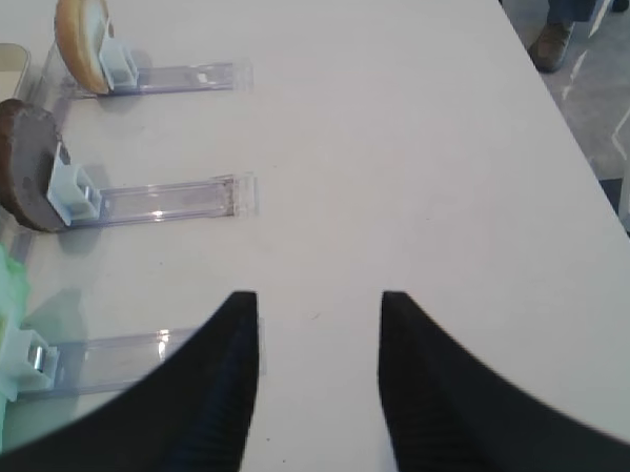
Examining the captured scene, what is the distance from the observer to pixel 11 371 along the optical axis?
298 millimetres

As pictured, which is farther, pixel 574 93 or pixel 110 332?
pixel 574 93

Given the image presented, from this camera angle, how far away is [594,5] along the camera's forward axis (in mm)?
1713

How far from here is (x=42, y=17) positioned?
55.3 centimetres

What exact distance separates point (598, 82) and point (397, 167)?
5.515 ft

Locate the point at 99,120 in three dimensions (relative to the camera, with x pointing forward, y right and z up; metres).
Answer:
(0.457, -0.191, 0.103)

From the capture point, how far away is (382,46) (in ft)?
1.68

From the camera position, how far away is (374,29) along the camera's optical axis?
53.0cm

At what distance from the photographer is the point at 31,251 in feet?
1.25

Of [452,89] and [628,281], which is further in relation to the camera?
[452,89]

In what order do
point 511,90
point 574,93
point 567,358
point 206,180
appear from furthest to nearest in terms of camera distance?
point 574,93
point 511,90
point 206,180
point 567,358

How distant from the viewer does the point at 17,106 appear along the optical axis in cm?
33.3

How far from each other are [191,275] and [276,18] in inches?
12.58

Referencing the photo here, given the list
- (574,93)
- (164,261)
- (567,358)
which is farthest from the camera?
(574,93)

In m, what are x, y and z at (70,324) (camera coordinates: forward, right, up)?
(0.346, -0.162, -0.058)

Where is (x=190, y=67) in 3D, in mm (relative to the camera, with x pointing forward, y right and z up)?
(497, -120, 164)

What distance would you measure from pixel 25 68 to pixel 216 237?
25.2cm

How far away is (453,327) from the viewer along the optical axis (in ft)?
1.11

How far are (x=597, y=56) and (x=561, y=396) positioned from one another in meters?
1.91

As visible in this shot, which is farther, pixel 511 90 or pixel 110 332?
pixel 511 90

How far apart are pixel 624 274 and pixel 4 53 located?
1.839 ft

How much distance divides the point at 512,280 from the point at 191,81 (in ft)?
1.10

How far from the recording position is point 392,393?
0.11 metres
